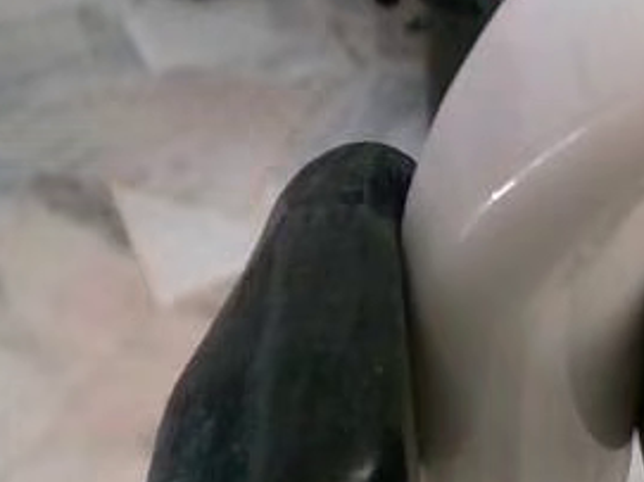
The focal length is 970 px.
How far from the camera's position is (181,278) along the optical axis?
3.865ft

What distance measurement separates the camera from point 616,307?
0.221 feet

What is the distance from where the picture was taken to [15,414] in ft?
3.413

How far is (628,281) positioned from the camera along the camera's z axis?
0.218 feet

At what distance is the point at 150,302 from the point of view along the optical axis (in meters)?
1.150

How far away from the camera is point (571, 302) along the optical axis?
0.216 ft

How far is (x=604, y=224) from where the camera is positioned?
6.2 centimetres

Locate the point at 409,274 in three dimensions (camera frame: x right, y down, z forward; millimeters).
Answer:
(7, 2, 72)

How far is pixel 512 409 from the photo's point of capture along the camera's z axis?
2.91 inches

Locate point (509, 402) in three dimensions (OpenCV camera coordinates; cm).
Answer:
(1.5, 1.2, 7.3)

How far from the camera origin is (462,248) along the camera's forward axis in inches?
2.57
